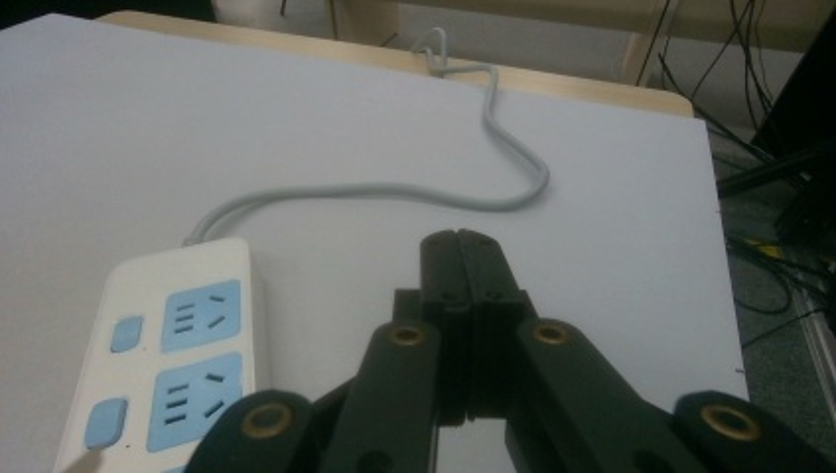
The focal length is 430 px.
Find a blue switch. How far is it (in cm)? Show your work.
Pixel: (105, 420)
Edges: (89, 420), (122, 427)
Span in the image = sqrt((122 - 89)^2 + (427 - 420)^2) = 34 px
Actual span: about 1.3 cm
Distance = focal length * actual span / span in the image = 430 * 1.3 / 34 = 16.4 cm
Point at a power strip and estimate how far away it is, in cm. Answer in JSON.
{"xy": [176, 359], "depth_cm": 18.0}
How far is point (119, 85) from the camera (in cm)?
41.9
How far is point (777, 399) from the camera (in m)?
0.935
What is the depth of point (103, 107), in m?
0.389
